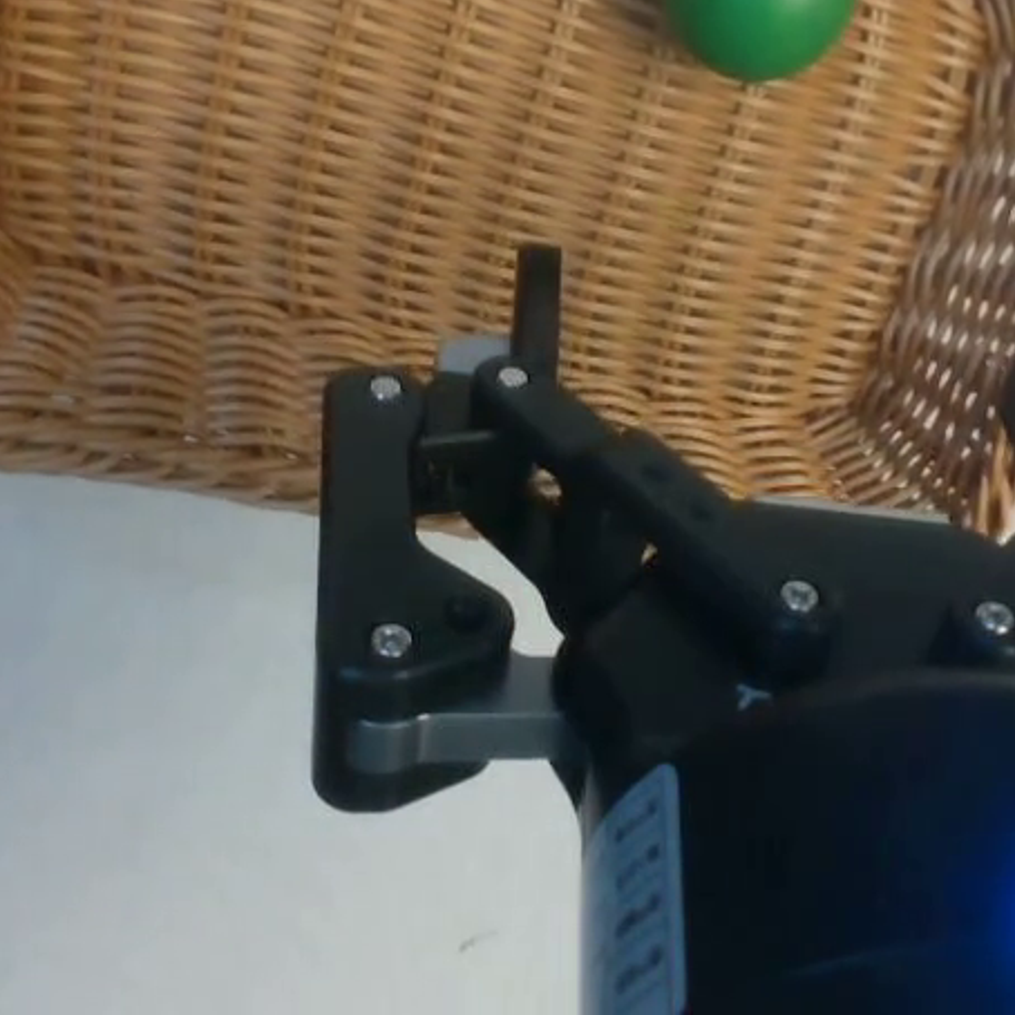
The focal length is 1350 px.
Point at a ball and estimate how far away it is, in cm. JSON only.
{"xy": [761, 3], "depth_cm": 29.9}
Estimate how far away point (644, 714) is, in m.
0.134
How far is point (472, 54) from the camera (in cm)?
33.3
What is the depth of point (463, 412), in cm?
18.7
